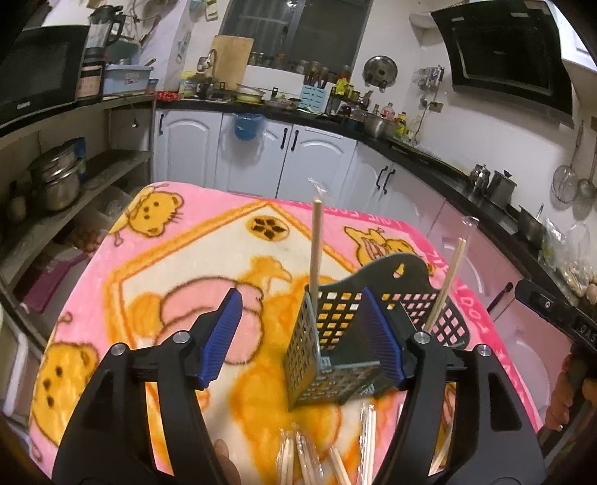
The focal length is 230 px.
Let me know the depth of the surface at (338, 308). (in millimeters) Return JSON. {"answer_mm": 219}
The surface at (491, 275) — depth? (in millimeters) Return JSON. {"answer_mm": 437}
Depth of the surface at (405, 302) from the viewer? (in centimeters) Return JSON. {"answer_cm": 23}
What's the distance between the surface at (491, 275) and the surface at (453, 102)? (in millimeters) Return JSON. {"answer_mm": 1341}
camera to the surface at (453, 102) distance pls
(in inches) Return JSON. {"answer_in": 43}
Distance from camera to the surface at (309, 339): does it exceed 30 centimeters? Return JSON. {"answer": false}
